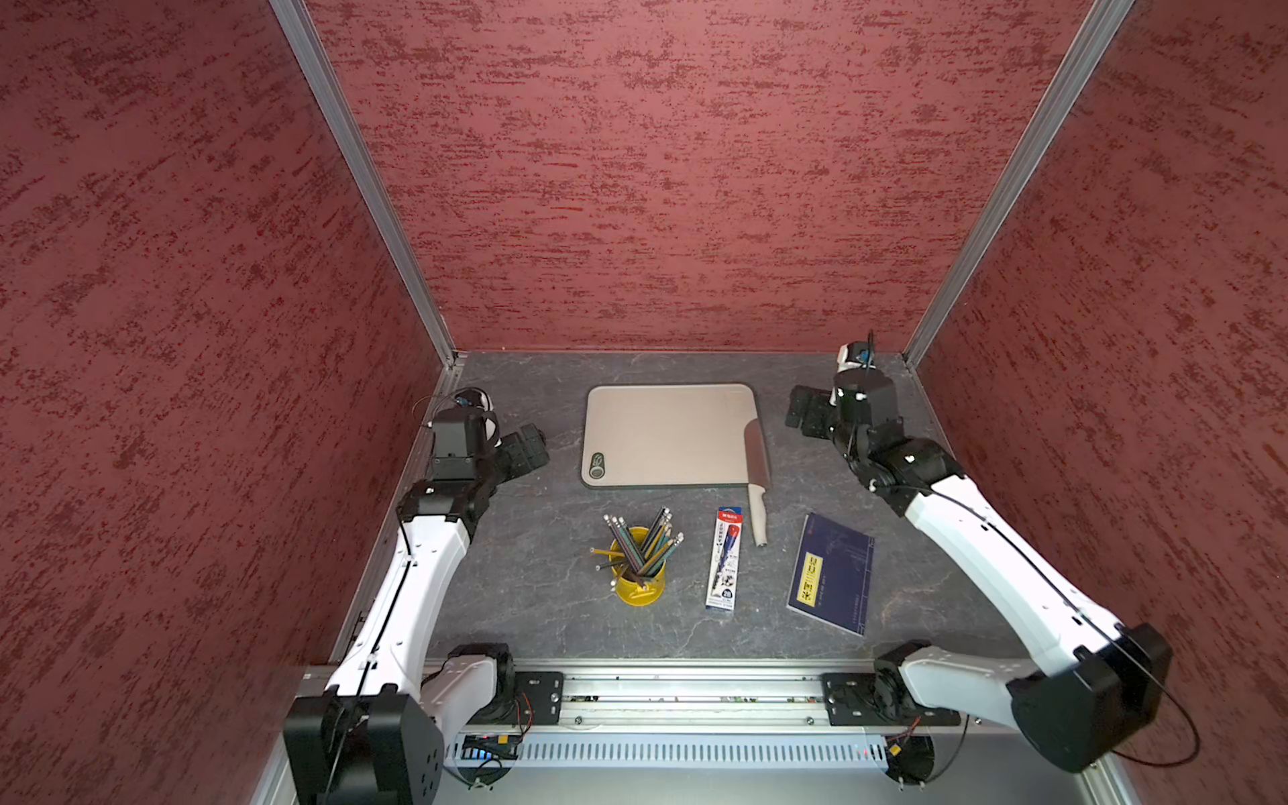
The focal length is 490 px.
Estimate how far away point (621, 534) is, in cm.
78.4
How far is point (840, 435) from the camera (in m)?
0.63
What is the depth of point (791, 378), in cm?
118.9
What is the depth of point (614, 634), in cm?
81.7
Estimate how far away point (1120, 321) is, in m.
0.71
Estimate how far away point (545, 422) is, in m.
1.10
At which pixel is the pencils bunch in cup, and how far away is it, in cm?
(638, 565), 81.6 cm
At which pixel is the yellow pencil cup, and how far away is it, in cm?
(630, 589), 78.3 cm
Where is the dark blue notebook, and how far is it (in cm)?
(830, 581), 87.0 cm
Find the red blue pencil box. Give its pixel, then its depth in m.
(726, 540), 0.906 m
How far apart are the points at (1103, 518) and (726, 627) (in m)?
0.61
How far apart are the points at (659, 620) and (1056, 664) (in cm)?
56.1
